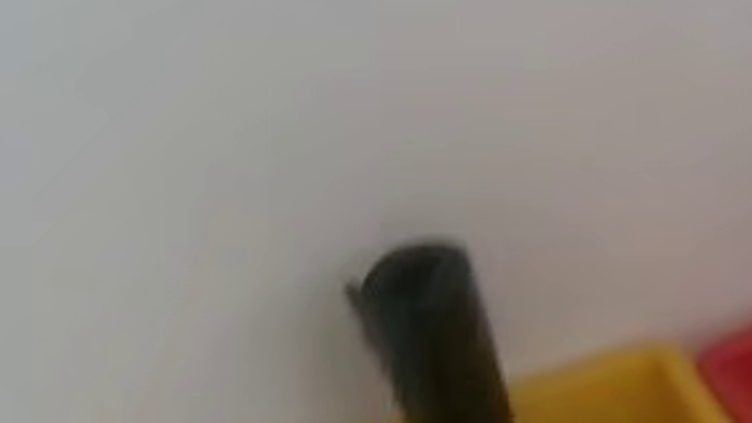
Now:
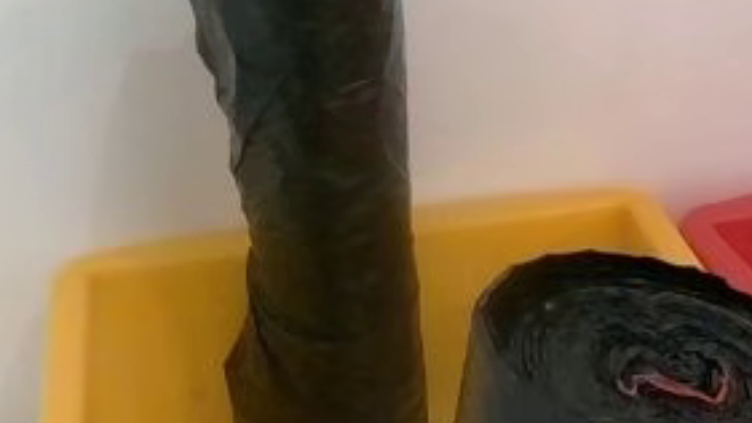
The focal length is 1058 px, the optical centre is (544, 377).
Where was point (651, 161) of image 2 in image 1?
[669, 323]
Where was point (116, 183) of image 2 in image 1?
[317, 416]
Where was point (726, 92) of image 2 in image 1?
[711, 270]
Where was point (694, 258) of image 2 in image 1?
[708, 391]
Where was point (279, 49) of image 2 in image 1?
[415, 345]
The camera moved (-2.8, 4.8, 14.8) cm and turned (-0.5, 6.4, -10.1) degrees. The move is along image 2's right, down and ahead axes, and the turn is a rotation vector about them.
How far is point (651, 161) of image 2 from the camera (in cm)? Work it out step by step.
In image 1: (669, 323)
Lens distortion: small
Corrected for the turn = (669, 323) rotated by (0.5, -6.4, 10.1) degrees = (559, 326)
Shift in y = 326 - 161 = 165 px
Pixels from centre = 326 - 377 = -51 px
Depth = (focal length * move down - pixels from centre * move ahead) / shift = (1058 * 4.8 - (-51) * 14.8) / 165 = (5078.4 - (-754.8)) / 165 = 5833.2 / 165 = 35.4 cm
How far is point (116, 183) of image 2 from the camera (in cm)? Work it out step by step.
In image 1: (317, 416)
Lens distortion: small
Corrected for the turn = (317, 416) rotated by (0.5, -6.4, 10.1) degrees = (188, 356)
Shift in y = 356 - 183 = 173 px
Pixels from centre = 356 - 377 = -21 px
Depth = (focal length * move down - pixels from centre * move ahead) / shift = (1058 * 4.8 - (-21) * 14.8) / 173 = (5078.4 - (-310.8)) / 173 = 5389.2 / 173 = 31.2 cm
